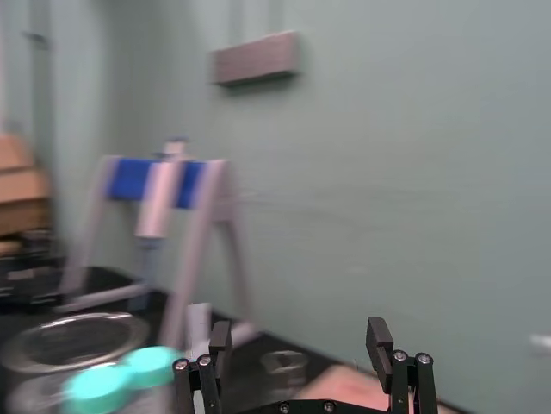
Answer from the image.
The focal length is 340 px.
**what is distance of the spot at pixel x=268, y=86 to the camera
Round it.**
0.84 meters.

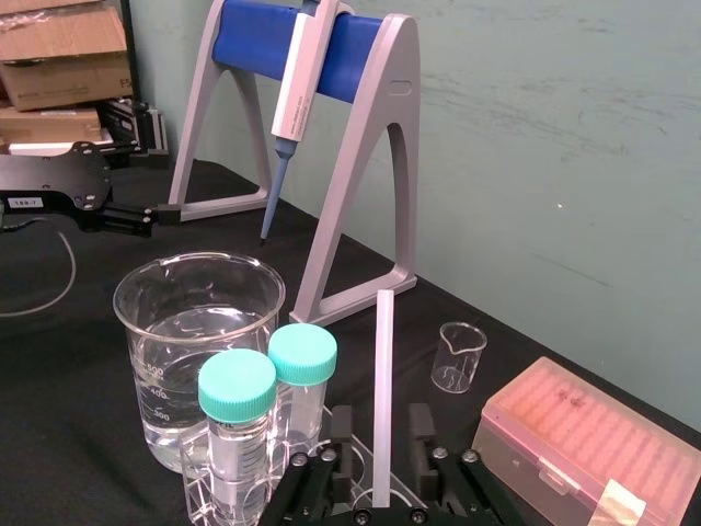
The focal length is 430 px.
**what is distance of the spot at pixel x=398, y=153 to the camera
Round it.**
0.40 meters.

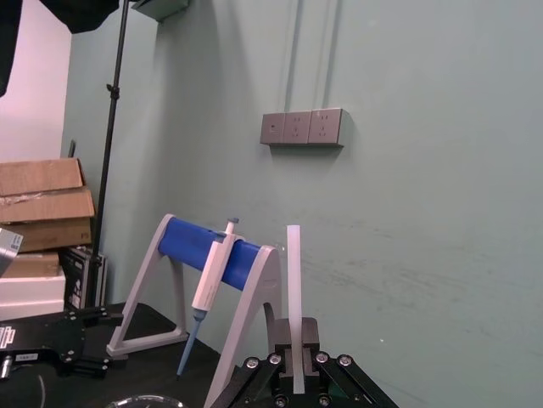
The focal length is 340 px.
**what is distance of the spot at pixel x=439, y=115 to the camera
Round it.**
0.68 meters.

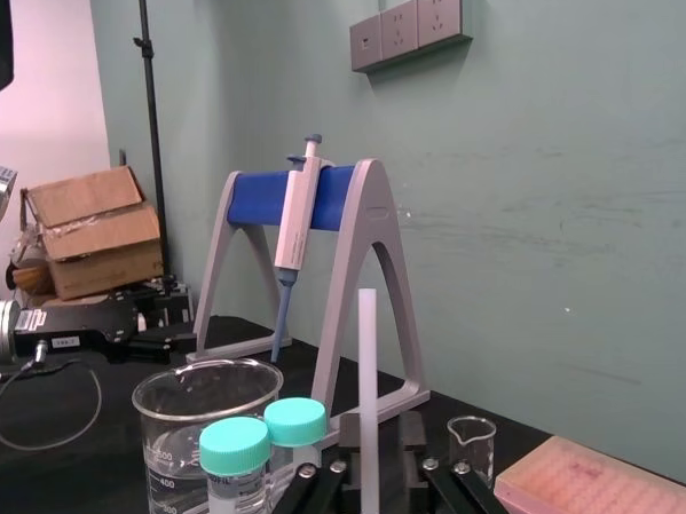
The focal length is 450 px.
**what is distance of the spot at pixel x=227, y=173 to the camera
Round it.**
1.43 meters.

